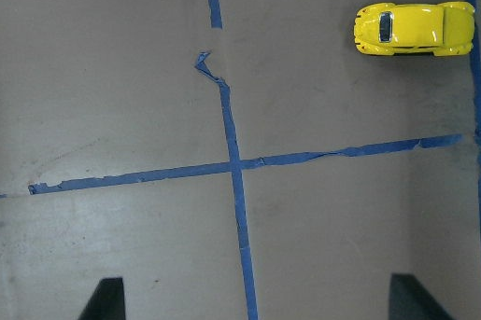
(1) how wide would u say the yellow beetle car is
Solution: 1.6 inches
(2) What is the longest measurement of the yellow beetle car?
Solution: 4.1 inches
(3) Report the depth value at the yellow beetle car.
Solution: 14.7 inches
